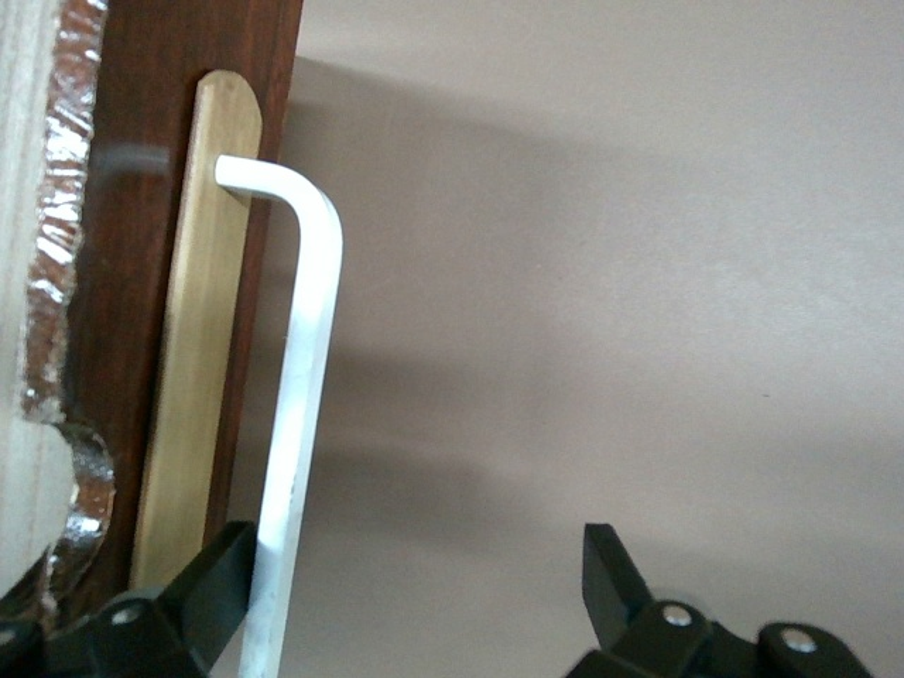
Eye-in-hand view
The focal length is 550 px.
How far to the side of the end effector does the handle bar at [305, 410] lie?

Left 1.1 inches

The handle bar at [305, 410]: how far above or below the gripper axis, as the wrist camera sees it?

Up 1.9 inches

Checking: how far is the handle bar at [305, 410] from my camera right now?

5.5 inches

